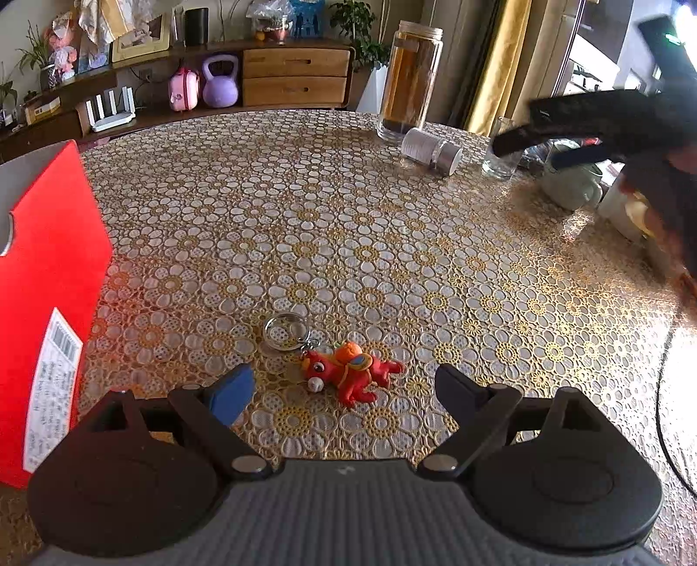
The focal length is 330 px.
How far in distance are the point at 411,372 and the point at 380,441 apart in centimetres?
4.9

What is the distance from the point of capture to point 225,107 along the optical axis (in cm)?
130.4

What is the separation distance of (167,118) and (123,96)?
331 millimetres

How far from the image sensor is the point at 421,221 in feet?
0.99

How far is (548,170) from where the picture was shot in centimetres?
37.7

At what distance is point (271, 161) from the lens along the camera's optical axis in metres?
0.34

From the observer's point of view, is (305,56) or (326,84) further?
(326,84)

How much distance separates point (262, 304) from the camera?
215 mm

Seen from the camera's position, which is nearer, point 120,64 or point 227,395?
point 227,395

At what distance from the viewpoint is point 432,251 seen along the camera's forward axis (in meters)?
0.27

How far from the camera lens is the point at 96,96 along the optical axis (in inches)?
41.41

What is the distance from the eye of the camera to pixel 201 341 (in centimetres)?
19.0

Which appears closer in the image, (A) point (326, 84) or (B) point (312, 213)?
(B) point (312, 213)

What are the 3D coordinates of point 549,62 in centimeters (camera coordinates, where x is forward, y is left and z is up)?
(109.0, -102.7, 113.8)

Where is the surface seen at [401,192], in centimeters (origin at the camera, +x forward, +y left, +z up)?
(33.2, -6.0, 10.3)

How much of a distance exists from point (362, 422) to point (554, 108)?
0.21m

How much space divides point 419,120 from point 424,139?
0.07 metres

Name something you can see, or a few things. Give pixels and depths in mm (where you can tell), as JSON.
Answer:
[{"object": "red box", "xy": [48, 283]}, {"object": "lace-covered table", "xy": [349, 218]}, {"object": "red toy keychain", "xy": [349, 374], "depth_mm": 174}, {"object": "dark cable", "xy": [658, 412]}, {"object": "metal ring", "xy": [285, 333]}]
